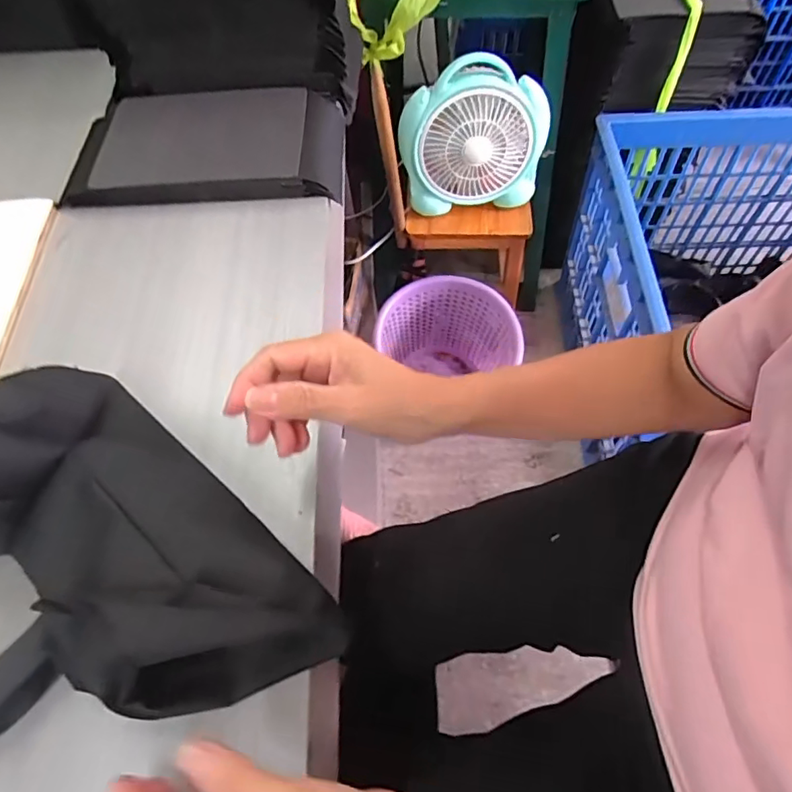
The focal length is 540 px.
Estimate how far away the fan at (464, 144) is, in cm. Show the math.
Endpoints: (473, 52), (473, 206)
Physical span ≈ 25.2 cm
Span in the image = 206 − 52 = 154 px
Distance from the camera = focal length × physical span ÷ span in the image = 540 × 25.2 ÷ 154 = 88.4 cm
